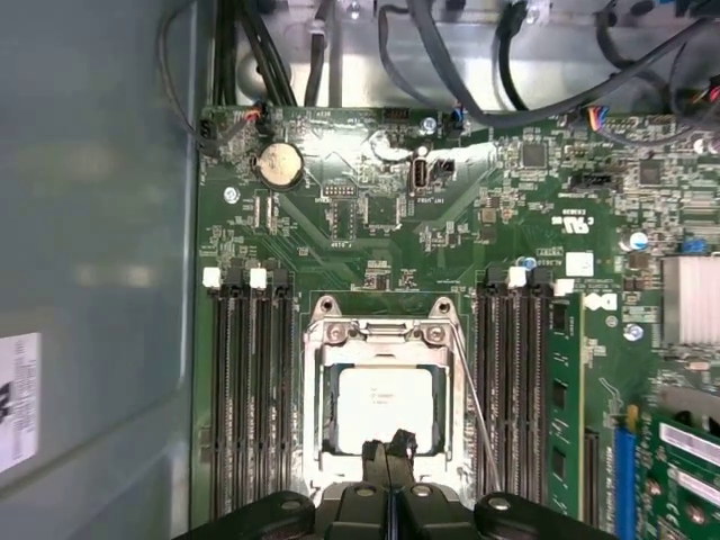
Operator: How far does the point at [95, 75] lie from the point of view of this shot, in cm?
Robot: Roughly 13.5 centimetres from the viewpoint.
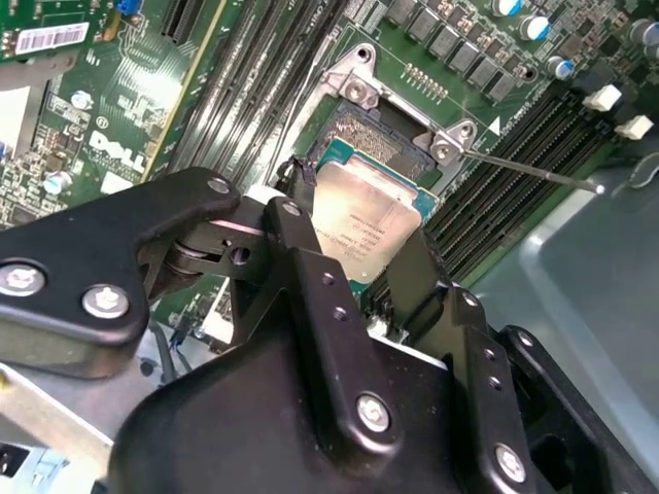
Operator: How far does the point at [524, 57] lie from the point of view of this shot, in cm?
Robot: Roughly 16.5 centimetres from the viewpoint.
